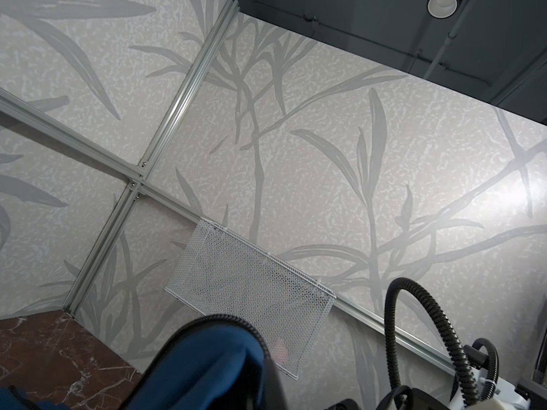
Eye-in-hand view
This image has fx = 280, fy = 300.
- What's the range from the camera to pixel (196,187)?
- Roughly 0.782 m
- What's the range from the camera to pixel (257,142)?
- Roughly 0.784 m
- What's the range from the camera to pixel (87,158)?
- Roughly 0.623 m
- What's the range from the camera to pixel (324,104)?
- Roughly 0.781 m
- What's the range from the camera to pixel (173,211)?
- Roughly 0.771 m
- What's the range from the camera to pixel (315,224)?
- Roughly 0.724 m
